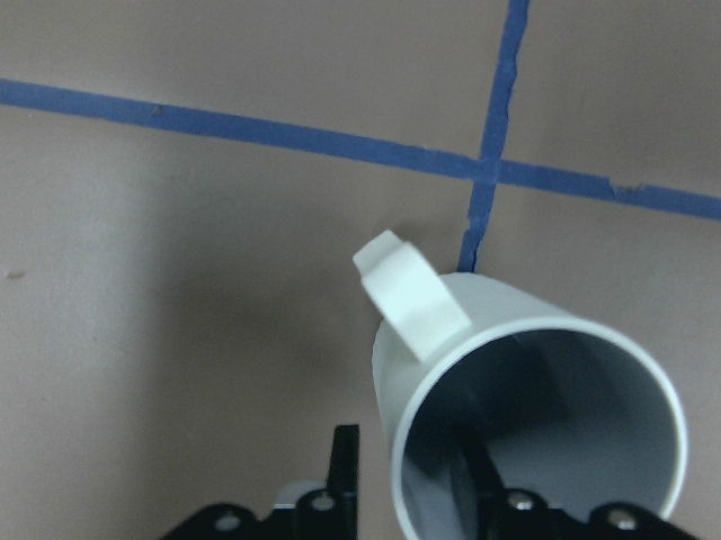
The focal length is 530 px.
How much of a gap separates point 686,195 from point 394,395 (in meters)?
0.17

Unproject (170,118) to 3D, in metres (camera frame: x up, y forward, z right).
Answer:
(0.061, 0.213, -0.080)

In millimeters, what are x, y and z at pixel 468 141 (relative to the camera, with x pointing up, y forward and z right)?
(55, 223, 42)

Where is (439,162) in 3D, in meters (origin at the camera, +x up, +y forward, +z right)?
(0.046, 0.224, 0.030)

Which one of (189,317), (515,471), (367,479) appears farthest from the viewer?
(367,479)

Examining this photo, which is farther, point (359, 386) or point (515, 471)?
point (359, 386)

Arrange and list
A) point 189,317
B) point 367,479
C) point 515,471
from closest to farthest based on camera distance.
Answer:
1. point 515,471
2. point 189,317
3. point 367,479

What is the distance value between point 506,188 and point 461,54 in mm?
59

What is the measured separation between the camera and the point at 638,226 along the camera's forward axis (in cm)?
23.6

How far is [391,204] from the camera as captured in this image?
0.23 m

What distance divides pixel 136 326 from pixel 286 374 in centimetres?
6.8

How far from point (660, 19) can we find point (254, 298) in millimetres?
208

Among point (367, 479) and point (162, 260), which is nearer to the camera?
point (162, 260)

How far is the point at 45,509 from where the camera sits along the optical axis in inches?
9.48

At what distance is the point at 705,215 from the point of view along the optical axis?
0.24 metres

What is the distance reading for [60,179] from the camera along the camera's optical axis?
0.702 ft

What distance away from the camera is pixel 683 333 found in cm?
24.9

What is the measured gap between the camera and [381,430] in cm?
24.7

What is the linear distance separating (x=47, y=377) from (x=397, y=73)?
0.20 meters

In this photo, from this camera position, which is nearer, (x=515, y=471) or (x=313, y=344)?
(x=515, y=471)

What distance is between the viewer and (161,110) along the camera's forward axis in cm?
21.2

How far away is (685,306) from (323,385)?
17.2cm

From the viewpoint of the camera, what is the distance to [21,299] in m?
0.22
